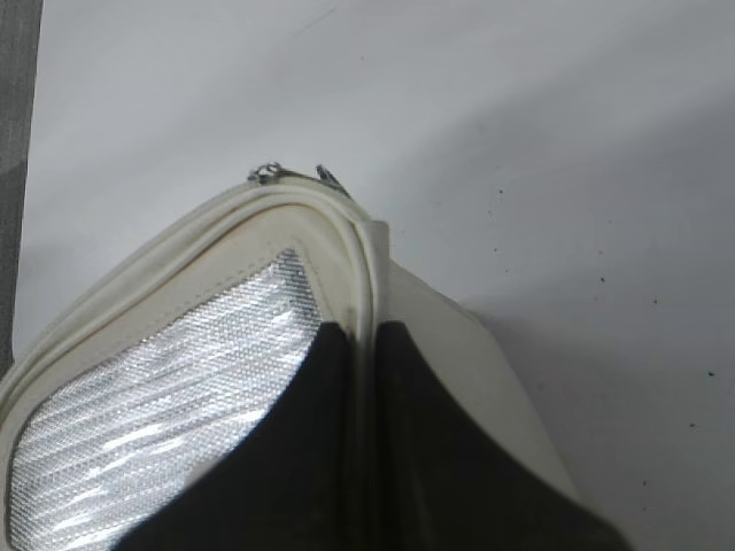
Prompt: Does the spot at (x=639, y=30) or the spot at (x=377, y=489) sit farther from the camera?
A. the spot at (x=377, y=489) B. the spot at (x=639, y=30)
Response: B

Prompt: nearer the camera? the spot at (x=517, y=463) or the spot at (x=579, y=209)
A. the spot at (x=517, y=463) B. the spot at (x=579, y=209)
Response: A

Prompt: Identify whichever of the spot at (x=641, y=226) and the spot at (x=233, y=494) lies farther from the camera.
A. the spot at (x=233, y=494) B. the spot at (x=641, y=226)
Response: B

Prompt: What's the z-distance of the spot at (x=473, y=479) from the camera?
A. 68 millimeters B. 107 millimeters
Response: A

